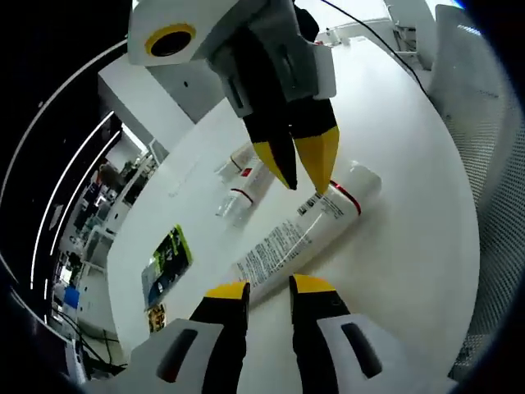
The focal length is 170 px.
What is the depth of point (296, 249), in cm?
14.0
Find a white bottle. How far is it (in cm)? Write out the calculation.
Position in the image: (326, 213)
Edge pixels: (291, 219), (321, 250)
Size in pixels = √((321 - 291)² + (250 - 219)²) = 43 px
Real size ≈ 3.8 cm
Depth = focal length × real size / size in pixels = 170 × 3.8 / 43 = 15.0 cm
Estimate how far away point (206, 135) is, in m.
0.63
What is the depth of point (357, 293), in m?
0.11
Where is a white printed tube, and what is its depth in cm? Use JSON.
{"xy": [230, 168], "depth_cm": 29.8}
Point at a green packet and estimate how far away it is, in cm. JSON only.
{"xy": [170, 262], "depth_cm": 25.3}
